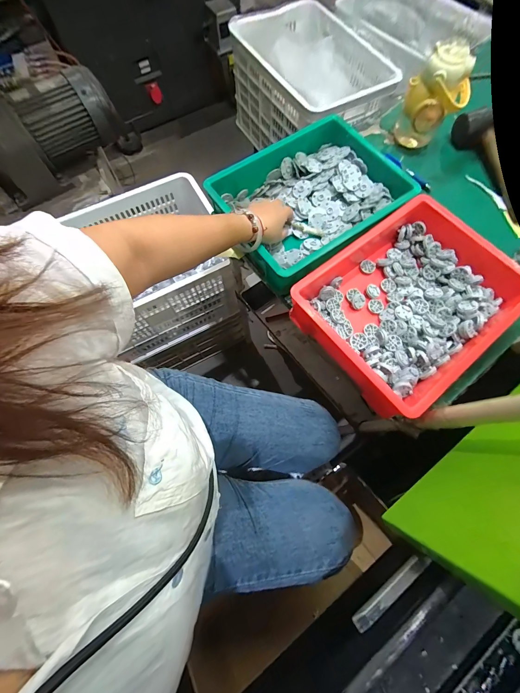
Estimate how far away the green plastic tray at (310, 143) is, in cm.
57.7
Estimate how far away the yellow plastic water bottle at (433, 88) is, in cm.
61.4
